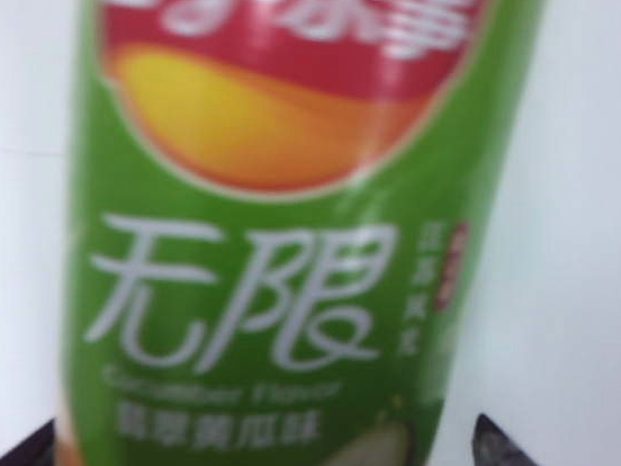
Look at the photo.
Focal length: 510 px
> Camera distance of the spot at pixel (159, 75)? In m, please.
about 0.094 m
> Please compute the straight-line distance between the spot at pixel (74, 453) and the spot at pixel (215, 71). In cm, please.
about 7.1 cm
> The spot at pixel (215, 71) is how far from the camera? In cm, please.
about 9.3 cm
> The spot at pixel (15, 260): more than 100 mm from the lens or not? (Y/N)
Y
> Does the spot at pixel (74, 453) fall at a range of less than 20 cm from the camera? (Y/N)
Y
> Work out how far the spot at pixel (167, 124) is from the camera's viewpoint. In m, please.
about 0.094 m
